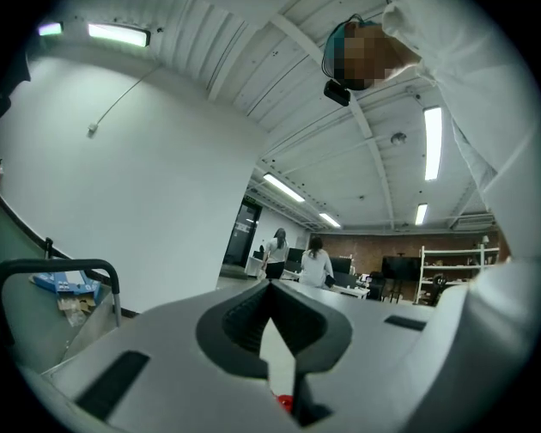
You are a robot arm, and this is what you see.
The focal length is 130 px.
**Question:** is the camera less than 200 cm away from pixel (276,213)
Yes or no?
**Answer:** no

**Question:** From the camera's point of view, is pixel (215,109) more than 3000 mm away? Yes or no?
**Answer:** no

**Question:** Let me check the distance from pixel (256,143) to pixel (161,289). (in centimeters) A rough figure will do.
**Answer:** I'd say 207 cm.

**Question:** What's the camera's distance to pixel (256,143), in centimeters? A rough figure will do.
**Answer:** It's roughly 170 cm from the lens.

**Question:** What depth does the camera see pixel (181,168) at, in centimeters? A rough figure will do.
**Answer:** Roughly 111 cm.

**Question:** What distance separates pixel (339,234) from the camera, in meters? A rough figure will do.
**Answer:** Looks like 4.75 m.

